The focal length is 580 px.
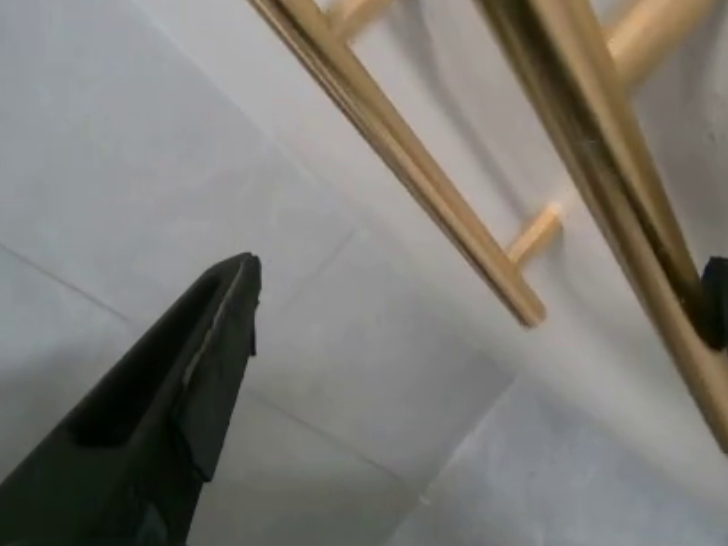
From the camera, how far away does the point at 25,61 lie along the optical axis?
16.77 inches

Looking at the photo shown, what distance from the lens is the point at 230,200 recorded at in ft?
1.802

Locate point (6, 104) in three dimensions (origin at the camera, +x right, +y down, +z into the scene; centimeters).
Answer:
(-24.2, -11.5, 43.4)

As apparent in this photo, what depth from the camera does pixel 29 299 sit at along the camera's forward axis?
514 millimetres

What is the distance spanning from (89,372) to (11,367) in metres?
0.059

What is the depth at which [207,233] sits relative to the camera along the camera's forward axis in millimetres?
552

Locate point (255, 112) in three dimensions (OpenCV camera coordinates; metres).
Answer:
(-0.087, -0.132, 0.499)

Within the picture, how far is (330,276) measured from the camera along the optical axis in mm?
627

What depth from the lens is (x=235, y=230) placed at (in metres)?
0.563

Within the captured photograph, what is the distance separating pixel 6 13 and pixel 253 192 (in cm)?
21.4

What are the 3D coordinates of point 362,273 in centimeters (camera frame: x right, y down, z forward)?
(0.1, 0.1, 64.3)

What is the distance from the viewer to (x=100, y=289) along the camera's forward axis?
1.751 ft

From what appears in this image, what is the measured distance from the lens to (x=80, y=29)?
1.413 ft

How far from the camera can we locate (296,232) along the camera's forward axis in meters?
0.590

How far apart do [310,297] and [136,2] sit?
30.5cm

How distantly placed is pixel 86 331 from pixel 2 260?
8.8 centimetres

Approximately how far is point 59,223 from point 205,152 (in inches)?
4.98

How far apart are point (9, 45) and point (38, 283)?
0.615ft
